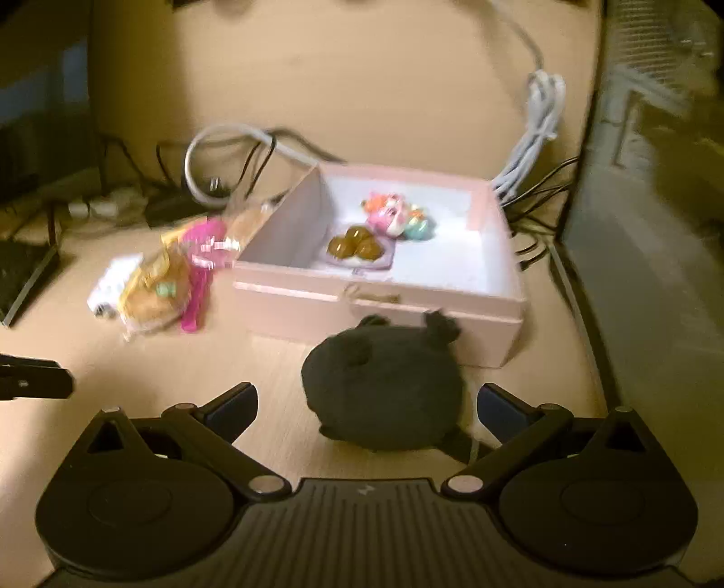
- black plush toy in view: Yep
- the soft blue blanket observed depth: Not in frame
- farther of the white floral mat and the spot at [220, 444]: Not visible
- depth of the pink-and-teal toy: 33.8cm
